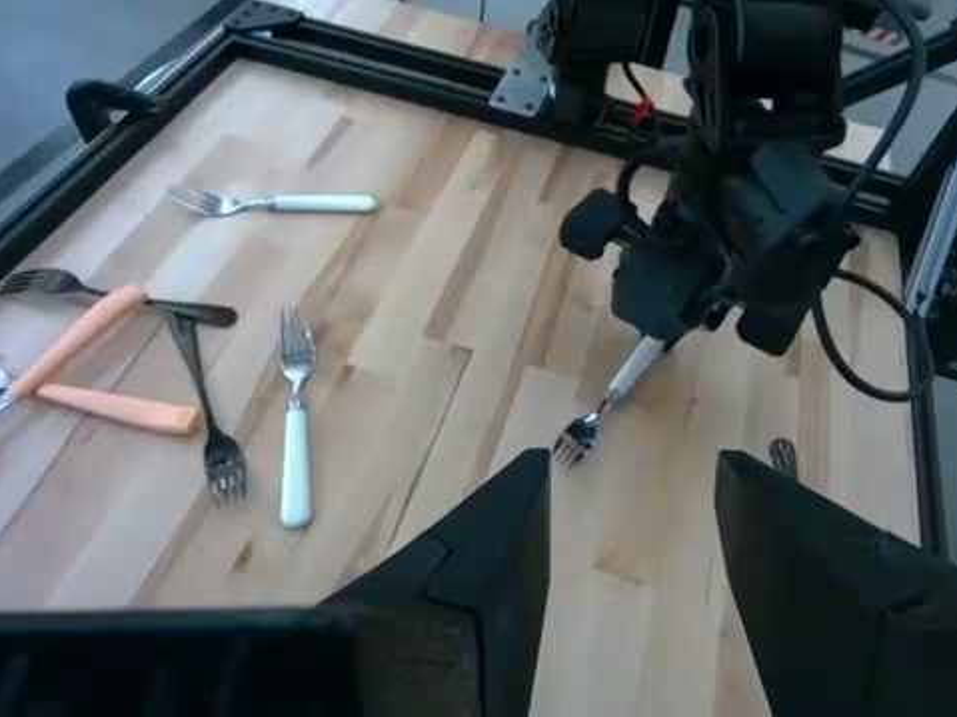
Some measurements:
Estimate the left/right move needed to align the gripper with the orange-pink fork handle at column 156, row 416. (Unit: inches)
left 11.7 inches

how far ahead of the gripper tips is the orange-pink fork handle at column 156, row 416 along its axis
(Unit: inches)
11.8 inches

